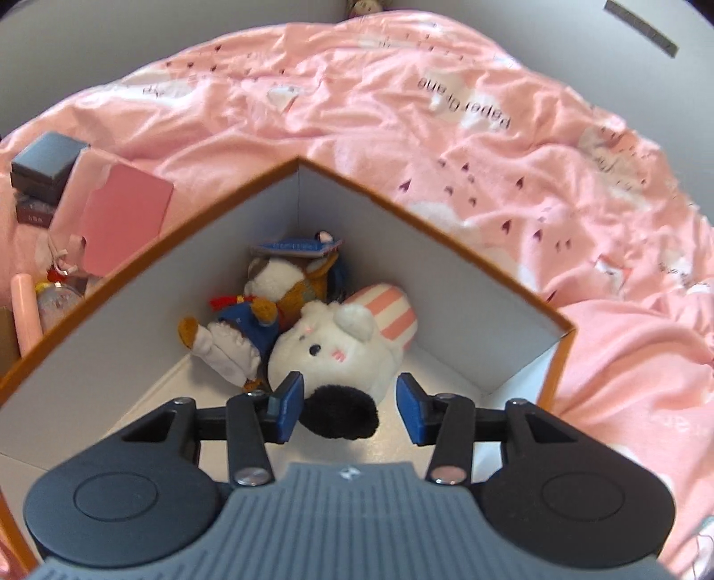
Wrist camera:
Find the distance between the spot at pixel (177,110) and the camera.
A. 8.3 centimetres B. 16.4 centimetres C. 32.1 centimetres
C.
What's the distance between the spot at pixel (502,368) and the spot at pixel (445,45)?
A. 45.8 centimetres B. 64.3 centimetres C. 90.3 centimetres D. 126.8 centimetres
C.
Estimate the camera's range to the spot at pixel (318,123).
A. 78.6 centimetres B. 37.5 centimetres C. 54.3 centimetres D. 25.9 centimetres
B.
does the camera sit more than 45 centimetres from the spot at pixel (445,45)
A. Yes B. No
A.
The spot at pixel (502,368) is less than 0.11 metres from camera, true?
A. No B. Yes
A.
